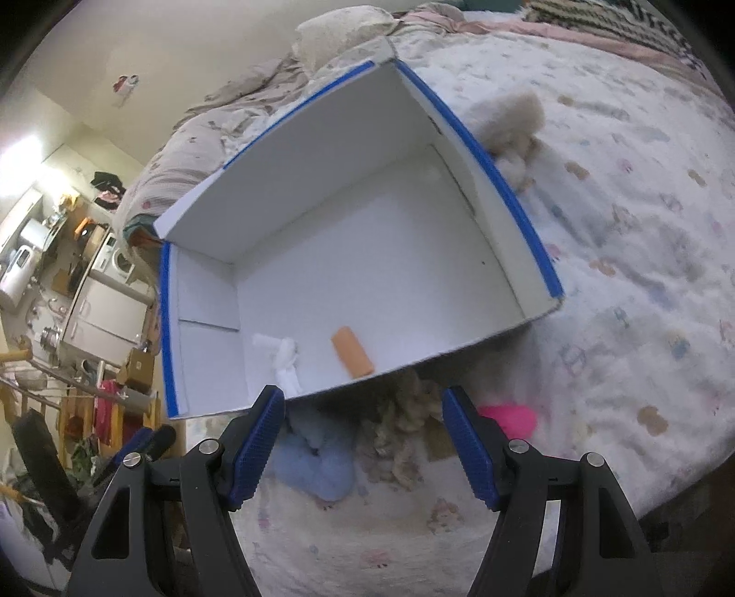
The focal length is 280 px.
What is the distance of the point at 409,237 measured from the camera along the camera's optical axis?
0.877 feet

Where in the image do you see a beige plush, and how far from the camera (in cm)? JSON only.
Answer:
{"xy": [510, 123], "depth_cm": 20.6}

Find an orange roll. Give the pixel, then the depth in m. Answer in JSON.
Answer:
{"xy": [352, 352], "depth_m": 0.267}

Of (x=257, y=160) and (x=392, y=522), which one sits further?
(x=257, y=160)

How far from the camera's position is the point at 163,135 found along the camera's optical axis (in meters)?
1.091

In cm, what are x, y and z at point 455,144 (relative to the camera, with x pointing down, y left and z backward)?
(-12.4, -6.4, -16.7)

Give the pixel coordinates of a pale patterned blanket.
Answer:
(643,256)

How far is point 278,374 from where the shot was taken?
296mm

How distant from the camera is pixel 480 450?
0.073 meters

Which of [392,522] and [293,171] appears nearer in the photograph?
[392,522]

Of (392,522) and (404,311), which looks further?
(404,311)

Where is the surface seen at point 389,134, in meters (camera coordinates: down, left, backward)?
(-0.189, -0.025, -0.246)

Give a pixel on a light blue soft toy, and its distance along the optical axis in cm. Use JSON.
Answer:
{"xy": [317, 464], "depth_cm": 21.9}

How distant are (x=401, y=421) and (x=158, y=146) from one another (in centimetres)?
194.8

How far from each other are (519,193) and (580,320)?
0.152 meters

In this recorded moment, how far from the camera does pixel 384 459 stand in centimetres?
21.5

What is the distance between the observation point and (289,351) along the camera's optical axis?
0.971 ft

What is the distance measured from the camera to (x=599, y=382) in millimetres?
151

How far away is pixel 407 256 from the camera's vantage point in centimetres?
26.5

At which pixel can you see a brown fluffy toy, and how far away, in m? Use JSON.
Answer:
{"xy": [399, 432], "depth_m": 0.214}

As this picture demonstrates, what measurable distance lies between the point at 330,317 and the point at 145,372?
2.193 m
